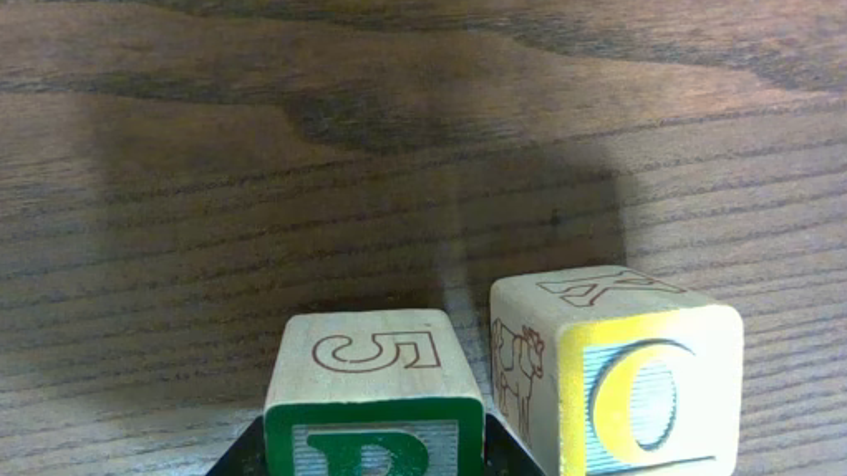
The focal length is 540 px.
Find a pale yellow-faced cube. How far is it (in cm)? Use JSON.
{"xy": [617, 347], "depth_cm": 8.0}
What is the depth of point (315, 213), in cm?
10.1
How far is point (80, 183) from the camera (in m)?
0.10
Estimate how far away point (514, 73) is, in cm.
10.0
